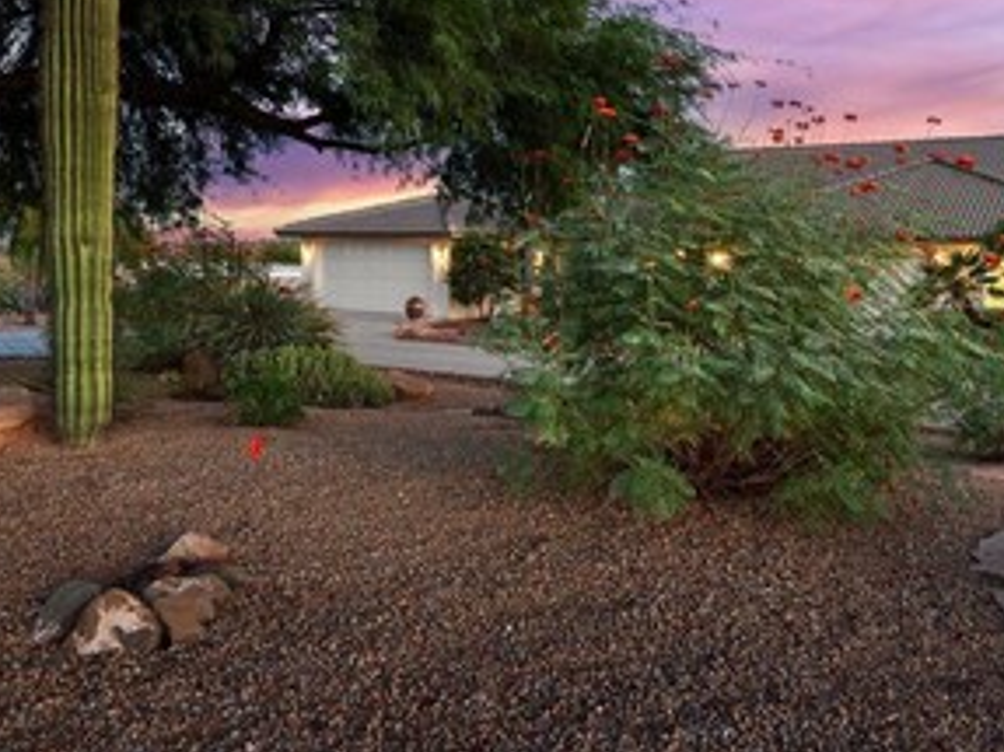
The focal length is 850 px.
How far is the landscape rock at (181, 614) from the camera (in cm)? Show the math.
Edge pixels: (144, 593), (227, 593)
Real span ≈ 25.0 cm
Span in pixels = 227 - 144 = 83 px
Distance = focal length × real span / span in pixels = 850 × 25.0 / 83 = 256.0 cm
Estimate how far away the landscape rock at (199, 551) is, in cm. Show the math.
Edge pixels: (158, 557), (231, 557)
Real span ≈ 26.0 cm
Span in pixels = 231 - 158 = 73 px
Distance = focal length × real span / span in pixels = 850 × 26.0 / 73 = 302.7 cm
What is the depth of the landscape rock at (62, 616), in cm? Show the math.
Edge pixels: (85, 579), (37, 645)
Real span ≈ 25.1 cm
Span in pixels = √((85 - 37)² + (645 - 579)²) = 82 px
Distance = focal length × real span / span in pixels = 850 × 25.1 / 82 = 260.2 cm
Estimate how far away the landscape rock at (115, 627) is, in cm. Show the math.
Edge pixels: (69, 633), (163, 633)
Real span ≈ 27.2 cm
Span in pixels = 163 - 69 = 94 px
Distance = focal length × real span / span in pixels = 850 × 27.2 / 94 = 246.0 cm
